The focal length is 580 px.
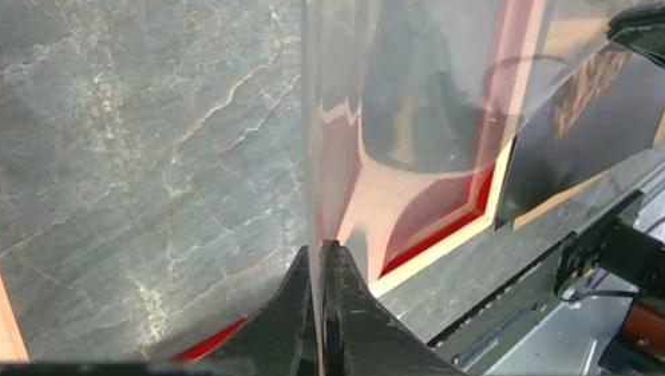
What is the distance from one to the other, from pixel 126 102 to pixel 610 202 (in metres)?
0.64

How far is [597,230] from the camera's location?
2.253 ft

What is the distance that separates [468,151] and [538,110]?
10.8cm

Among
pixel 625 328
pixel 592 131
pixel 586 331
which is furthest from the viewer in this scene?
pixel 625 328

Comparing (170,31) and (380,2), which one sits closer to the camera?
(170,31)

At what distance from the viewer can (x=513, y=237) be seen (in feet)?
1.75

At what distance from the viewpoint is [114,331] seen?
25.6cm

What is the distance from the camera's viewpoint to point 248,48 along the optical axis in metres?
0.24

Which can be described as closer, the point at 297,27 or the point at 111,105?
the point at 111,105

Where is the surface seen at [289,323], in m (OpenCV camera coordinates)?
(-0.007, 0.022, 0.093)

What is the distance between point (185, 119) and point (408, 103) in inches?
5.05

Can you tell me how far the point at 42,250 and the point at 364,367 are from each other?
0.596 feet

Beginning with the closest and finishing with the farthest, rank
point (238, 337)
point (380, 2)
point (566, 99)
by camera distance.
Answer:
point (238, 337) → point (380, 2) → point (566, 99)

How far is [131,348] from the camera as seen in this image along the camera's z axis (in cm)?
26.8

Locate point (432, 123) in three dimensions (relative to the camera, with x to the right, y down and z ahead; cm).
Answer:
(5.7, -3.7, 33.3)

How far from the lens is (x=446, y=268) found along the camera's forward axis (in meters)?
0.46

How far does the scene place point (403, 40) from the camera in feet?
0.95

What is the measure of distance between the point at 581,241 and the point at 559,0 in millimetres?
381

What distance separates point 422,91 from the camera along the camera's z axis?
0.32 meters

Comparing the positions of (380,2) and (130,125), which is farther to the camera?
(380,2)

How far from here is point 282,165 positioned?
11.18 inches

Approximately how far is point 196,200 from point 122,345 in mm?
75

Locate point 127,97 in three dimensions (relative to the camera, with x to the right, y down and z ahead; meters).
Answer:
(-0.075, -0.033, 0.213)
